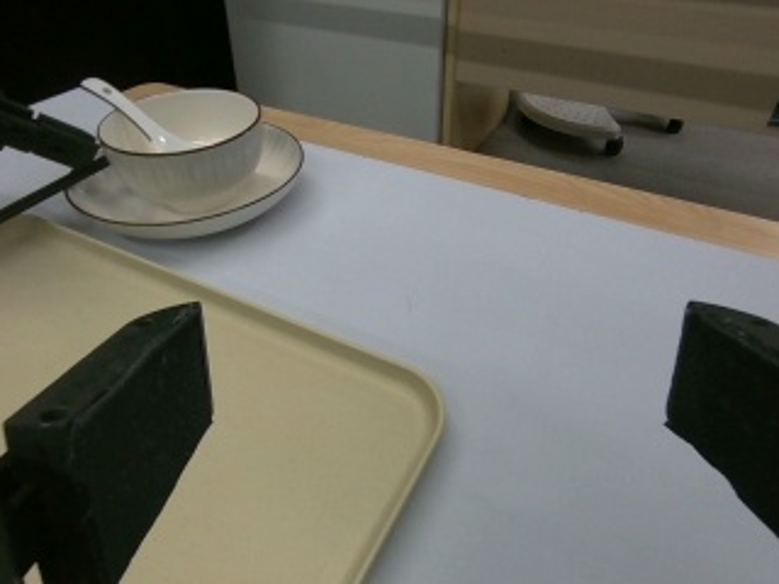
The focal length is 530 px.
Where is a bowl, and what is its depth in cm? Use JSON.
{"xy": [188, 176], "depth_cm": 35.1}
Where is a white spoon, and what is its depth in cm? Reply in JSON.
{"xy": [127, 108], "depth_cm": 39.3}
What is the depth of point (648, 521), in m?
0.224
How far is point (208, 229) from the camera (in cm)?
36.2
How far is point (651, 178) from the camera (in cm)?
160.7
